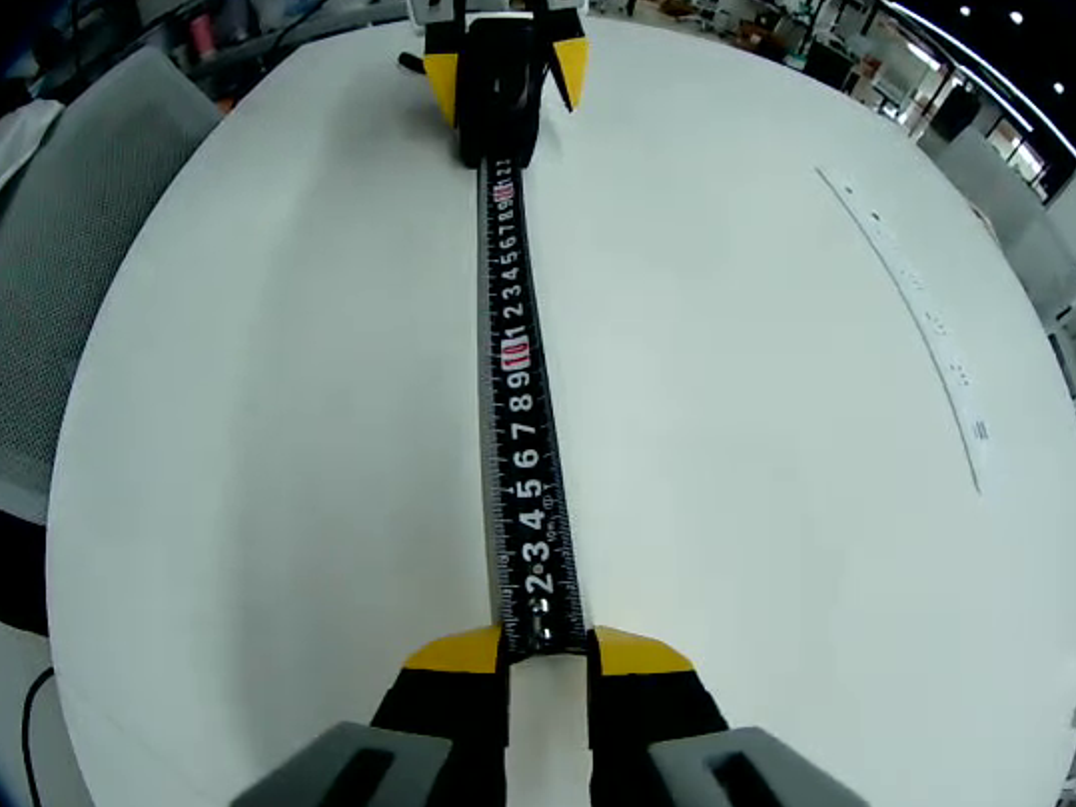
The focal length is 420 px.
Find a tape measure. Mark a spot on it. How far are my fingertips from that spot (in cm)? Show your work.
Where the fingertips would meet: at (564, 624), depth ≈ 12.5 cm
Tape measure: at (530, 532), depth ≈ 12.5 cm
Forward = object depth − fingertip depth = 12.5 − 12.5 = 0.0 cm
Right of the fingertips ≈ -1.1 cm
Down from the fingertips ≈ -3.1 cm
Distance = √(forward² + right² + down²) = √(0.0² + (-1.1)² + (-3.1)²) = 3.3 cm
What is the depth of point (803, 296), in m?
0.201
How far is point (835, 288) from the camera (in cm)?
21.0
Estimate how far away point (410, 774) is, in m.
0.046
